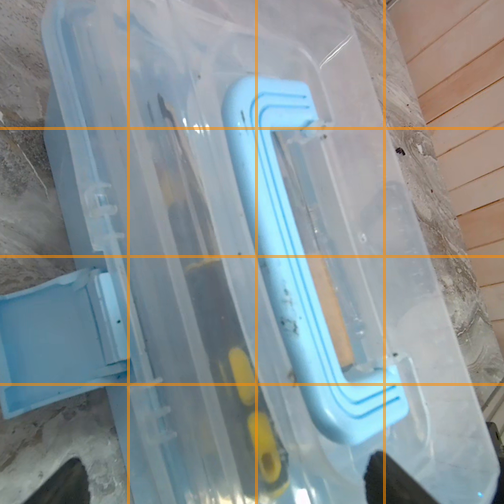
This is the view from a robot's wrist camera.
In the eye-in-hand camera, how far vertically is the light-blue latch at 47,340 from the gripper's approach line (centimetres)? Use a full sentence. The up/down move of the end effector in its own frame that lines it up with the light-blue latch at 47,340 is 0.5 centimetres up.
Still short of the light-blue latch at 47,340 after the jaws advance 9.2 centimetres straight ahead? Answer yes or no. no
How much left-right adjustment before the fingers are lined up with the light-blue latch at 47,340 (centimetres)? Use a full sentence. The side offset from the fingertips to the light-blue latch at 47,340 works out to 7.7 centimetres to the left.
